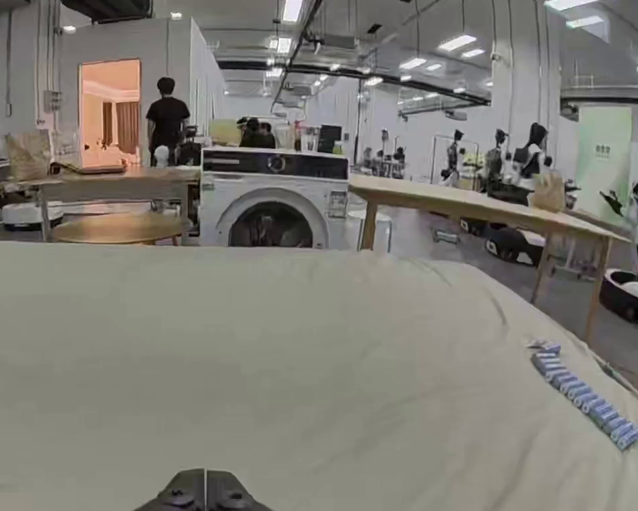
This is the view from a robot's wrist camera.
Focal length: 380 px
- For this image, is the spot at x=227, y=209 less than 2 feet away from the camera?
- No
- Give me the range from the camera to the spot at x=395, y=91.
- 24.7 feet
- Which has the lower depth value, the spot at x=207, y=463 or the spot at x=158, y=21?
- The spot at x=207, y=463
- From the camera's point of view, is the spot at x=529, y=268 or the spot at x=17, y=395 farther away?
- The spot at x=529, y=268
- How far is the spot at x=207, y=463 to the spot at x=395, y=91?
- 27.0 feet
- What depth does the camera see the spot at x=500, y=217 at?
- 5.4 feet
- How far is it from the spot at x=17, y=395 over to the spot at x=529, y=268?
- 14.6 feet
